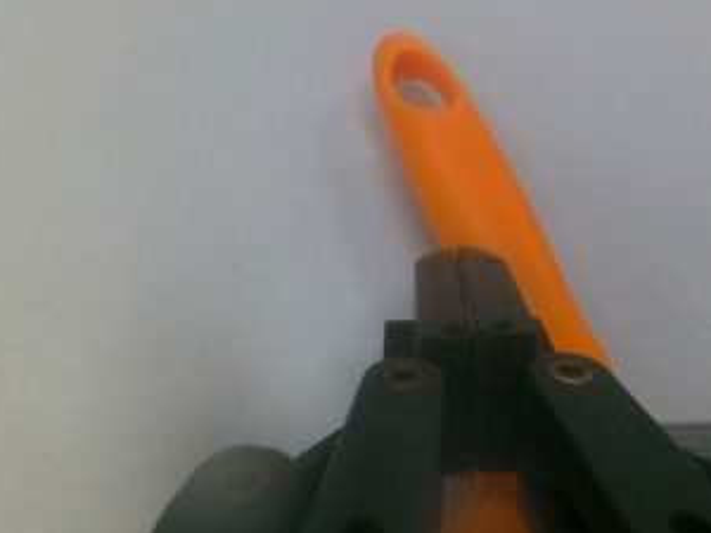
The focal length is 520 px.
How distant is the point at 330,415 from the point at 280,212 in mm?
54

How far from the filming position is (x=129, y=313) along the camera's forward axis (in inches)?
4.75

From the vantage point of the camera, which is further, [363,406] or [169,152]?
[169,152]

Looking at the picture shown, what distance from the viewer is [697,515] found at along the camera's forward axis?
0.148ft

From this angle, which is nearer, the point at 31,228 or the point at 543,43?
the point at 31,228

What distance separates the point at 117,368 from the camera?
11.4cm

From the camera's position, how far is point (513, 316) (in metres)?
0.08

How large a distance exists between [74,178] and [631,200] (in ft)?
0.48

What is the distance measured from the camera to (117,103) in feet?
0.52

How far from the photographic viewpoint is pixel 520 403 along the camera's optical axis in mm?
73

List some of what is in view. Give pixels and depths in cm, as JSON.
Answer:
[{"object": "orange handle", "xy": [468, 181], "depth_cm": 11.0}]

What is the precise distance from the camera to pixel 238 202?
13.6 cm

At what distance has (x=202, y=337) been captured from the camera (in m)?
0.12

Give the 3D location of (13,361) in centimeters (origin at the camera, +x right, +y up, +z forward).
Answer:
(-7.2, -2.0, 11.7)

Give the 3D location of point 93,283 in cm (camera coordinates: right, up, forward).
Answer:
(-6.0, -0.4, 12.6)

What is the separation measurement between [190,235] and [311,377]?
0.159 feet

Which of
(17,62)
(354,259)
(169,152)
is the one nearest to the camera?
(354,259)

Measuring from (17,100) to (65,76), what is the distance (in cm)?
1.5
